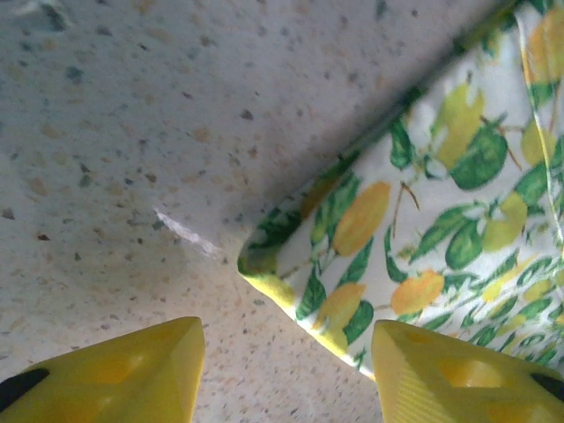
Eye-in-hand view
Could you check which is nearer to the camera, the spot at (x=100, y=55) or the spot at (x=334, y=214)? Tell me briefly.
It's the spot at (x=100, y=55).

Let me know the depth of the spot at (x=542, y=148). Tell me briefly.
About 0.117 meters from the camera.

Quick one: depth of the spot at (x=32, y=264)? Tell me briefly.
Its depth is about 0.079 meters.

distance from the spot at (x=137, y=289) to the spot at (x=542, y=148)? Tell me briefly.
About 0.138 meters apart.

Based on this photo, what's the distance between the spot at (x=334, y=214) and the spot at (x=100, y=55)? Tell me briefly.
Estimated: 0.067 meters.

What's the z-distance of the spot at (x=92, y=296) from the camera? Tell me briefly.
Roughly 0.090 meters from the viewpoint.

